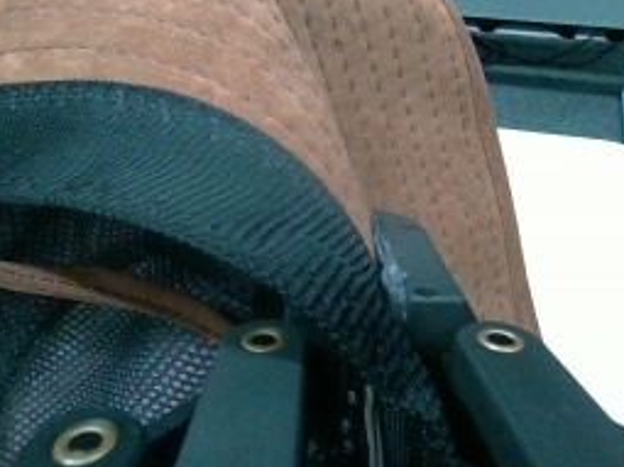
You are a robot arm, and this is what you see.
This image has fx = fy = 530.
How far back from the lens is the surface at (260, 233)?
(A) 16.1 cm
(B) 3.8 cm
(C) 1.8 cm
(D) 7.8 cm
(D)
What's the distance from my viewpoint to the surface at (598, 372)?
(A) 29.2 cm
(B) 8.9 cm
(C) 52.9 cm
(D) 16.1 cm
(A)
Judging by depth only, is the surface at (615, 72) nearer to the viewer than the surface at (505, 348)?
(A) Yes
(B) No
(B)
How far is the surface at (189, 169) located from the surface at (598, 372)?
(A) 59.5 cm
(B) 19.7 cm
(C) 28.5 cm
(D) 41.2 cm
(C)
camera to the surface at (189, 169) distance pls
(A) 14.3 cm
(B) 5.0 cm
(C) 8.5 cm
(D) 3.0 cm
(C)
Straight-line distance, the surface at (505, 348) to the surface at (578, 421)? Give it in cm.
1.5 cm
